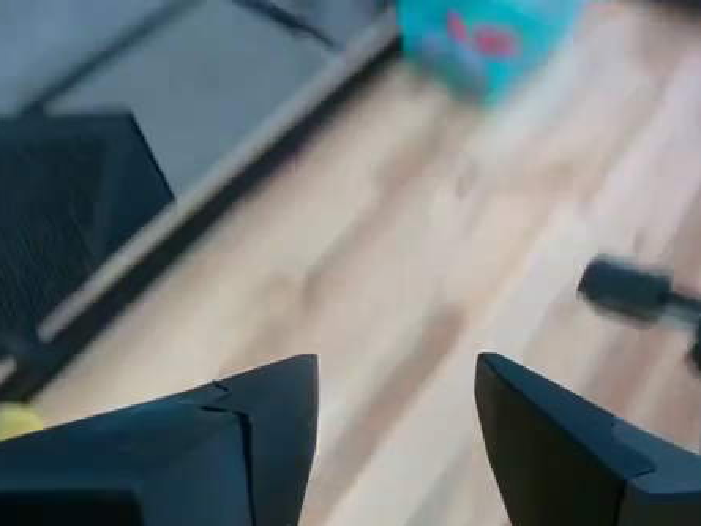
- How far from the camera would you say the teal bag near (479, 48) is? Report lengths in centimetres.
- It's roughly 46.5 cm from the lens.
